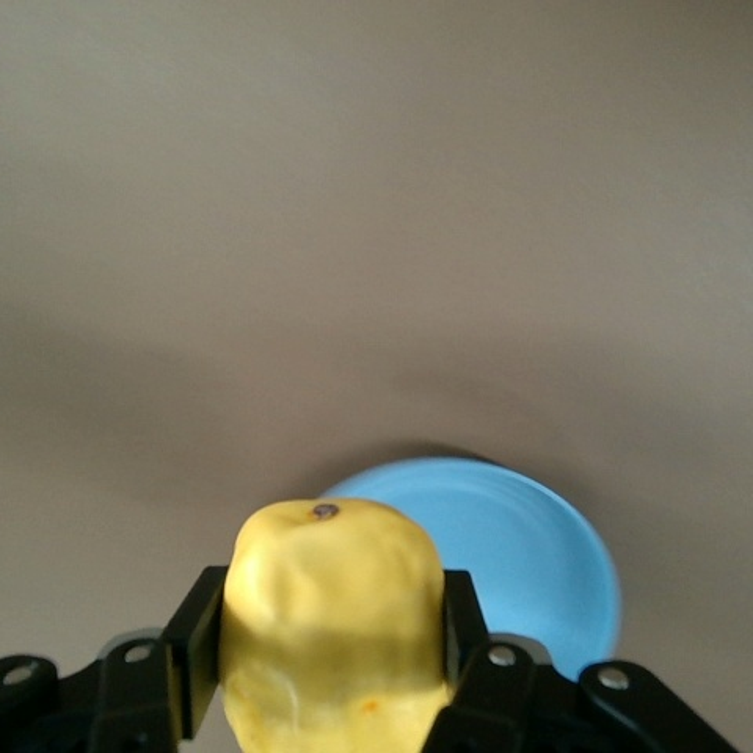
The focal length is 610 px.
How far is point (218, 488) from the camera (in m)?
0.34
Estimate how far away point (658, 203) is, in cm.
30.2
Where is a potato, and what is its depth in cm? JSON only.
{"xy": [330, 612], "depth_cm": 12.5}
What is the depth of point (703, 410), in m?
0.33
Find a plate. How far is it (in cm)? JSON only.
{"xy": [540, 549], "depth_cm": 34.4}
